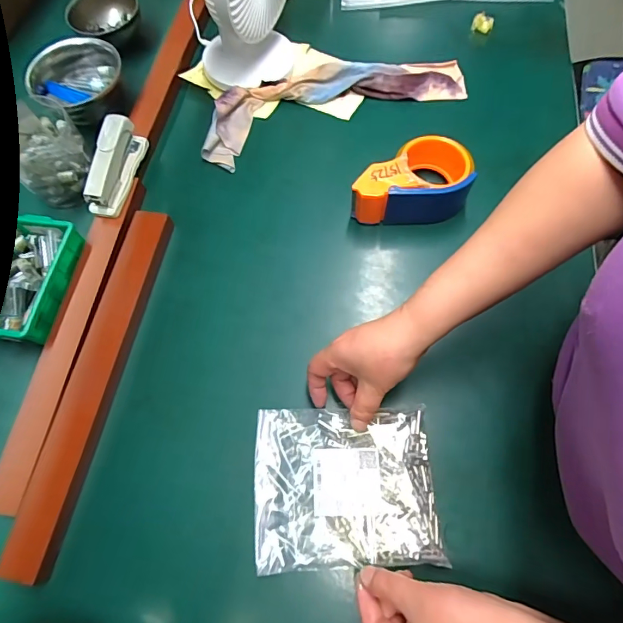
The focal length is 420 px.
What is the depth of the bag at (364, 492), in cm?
40.6
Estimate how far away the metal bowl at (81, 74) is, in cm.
58.4
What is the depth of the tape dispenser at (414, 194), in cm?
51.1
